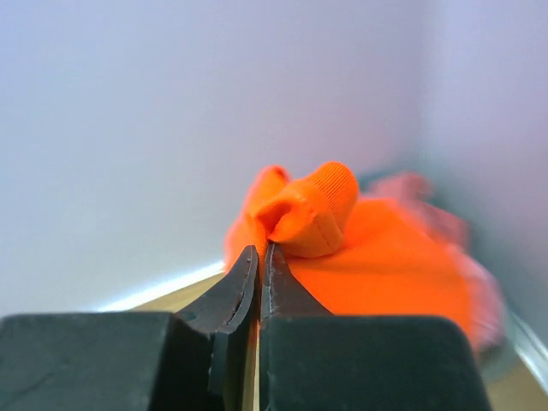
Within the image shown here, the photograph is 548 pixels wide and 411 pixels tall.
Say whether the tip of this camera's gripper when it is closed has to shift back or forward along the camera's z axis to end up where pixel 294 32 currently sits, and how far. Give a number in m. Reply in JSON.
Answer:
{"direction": "forward", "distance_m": 0.215}

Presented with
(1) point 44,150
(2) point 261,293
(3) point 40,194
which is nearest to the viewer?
(2) point 261,293

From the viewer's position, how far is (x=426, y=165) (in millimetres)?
606

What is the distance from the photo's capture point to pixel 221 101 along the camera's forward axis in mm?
409

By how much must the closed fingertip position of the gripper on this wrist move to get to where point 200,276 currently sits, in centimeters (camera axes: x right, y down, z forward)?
(-15.1, 12.3, 55.8)

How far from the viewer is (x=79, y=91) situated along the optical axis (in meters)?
0.356

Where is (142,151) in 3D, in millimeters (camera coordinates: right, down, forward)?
(-172, -74, 437)

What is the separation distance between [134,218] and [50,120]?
0.200m

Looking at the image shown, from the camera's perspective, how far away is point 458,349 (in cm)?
3.2

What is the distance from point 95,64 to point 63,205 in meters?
0.230

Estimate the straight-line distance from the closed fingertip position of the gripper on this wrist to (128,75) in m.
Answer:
0.302

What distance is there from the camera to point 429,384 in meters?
0.030

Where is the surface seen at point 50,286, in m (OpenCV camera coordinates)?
(-0.418, 0.145, 0.621)

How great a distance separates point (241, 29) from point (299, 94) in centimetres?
11.1

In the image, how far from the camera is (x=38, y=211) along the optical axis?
1.556 feet

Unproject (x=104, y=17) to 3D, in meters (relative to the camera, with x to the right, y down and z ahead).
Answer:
(-0.158, -0.176, 0.308)

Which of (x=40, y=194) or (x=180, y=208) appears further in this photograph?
(x=180, y=208)

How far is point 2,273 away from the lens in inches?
21.99

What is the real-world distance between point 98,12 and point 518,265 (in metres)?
0.585

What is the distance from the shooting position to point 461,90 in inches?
16.81

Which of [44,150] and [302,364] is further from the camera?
[44,150]

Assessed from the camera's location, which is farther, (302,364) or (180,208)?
(180,208)

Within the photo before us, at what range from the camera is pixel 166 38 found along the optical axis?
0.336 meters

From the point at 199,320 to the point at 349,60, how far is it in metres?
0.408

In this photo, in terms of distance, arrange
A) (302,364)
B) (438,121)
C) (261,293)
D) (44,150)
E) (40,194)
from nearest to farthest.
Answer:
(302,364) < (261,293) < (44,150) < (40,194) < (438,121)

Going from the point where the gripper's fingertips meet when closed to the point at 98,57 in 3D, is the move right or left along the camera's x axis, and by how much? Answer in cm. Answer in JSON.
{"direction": "left", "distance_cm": 17.2}

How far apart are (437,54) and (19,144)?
1.709 ft
